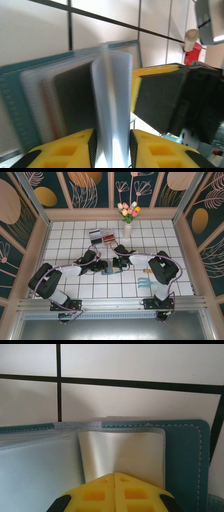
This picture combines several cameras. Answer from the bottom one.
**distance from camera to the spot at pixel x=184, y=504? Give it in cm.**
8.0 centimeters.

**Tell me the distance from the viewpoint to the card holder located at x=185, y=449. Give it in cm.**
7.3 centimeters.

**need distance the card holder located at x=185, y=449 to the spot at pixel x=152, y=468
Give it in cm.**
2.1 centimeters.

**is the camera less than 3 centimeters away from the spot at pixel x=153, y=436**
No.

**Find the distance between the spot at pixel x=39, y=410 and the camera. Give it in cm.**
11.5 centimeters.

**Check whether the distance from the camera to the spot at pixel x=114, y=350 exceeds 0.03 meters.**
Yes.

